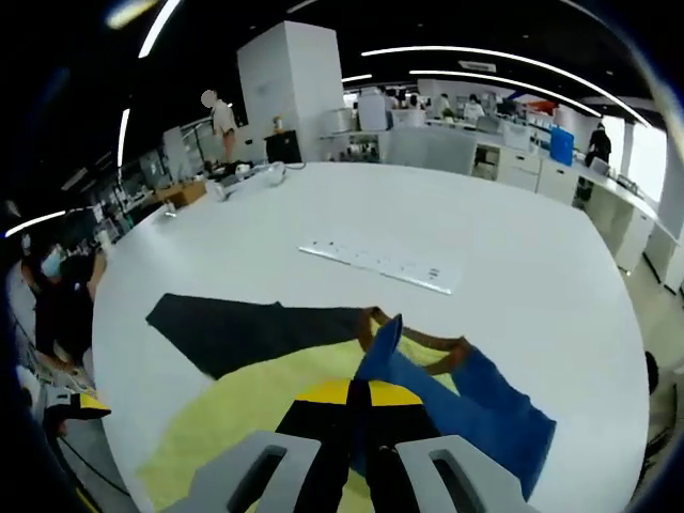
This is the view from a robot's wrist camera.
Question: Guess how far the blue sleeve @ (470, 401) is from the lens. Measure in inches.
Answer: I'd estimate 7.2 inches.

Question: For the log: distance between the long white flat strip @ (379, 264) and the dark grey sleeve @ (246, 332) (inches)?
Answer: Estimated: 9.3 inches.

Question: Tell me the distance from the camera to the point at (199, 367). Measure in inches.
Answer: Looks like 9.8 inches.

